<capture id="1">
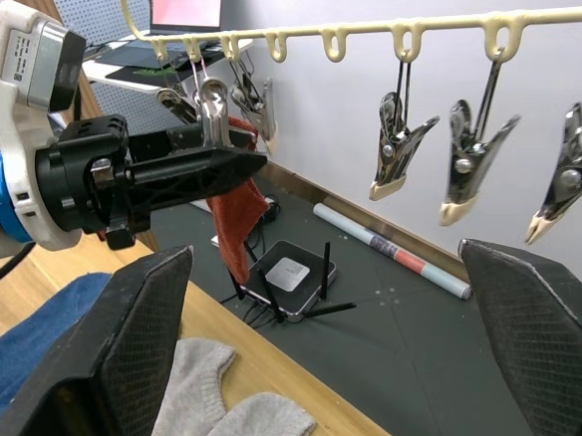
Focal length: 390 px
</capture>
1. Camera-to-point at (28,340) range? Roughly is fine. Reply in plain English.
About 39 cm.
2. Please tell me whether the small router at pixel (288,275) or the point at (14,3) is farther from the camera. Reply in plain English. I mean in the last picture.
The small router at pixel (288,275), I'd say.
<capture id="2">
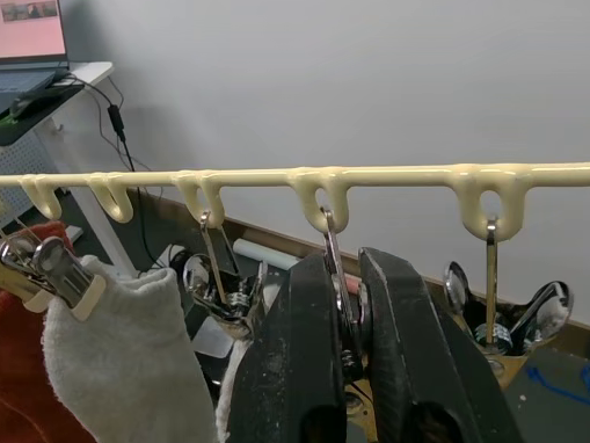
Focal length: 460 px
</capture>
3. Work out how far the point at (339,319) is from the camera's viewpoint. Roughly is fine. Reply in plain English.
It's about 8 cm away.
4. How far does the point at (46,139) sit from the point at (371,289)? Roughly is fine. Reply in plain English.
Approximately 104 cm.
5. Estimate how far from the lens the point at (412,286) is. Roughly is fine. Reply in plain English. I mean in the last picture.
8 cm.
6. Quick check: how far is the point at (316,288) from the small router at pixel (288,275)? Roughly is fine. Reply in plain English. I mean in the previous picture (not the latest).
Around 9 cm.
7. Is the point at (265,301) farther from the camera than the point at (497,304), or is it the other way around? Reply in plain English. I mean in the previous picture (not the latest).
Probably the point at (265,301).
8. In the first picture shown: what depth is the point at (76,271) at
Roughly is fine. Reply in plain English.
Maybe 48 cm.
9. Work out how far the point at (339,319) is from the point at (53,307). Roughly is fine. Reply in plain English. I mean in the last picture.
roughly 16 cm
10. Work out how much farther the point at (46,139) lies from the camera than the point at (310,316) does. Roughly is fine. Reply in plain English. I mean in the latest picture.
It's 89 cm deeper.
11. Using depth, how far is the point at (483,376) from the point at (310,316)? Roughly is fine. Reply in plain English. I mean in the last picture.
Around 3 cm.
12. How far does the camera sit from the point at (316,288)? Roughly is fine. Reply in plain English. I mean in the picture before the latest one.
Depth: 110 cm.
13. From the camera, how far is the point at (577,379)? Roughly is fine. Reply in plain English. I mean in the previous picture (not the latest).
Around 6 cm.
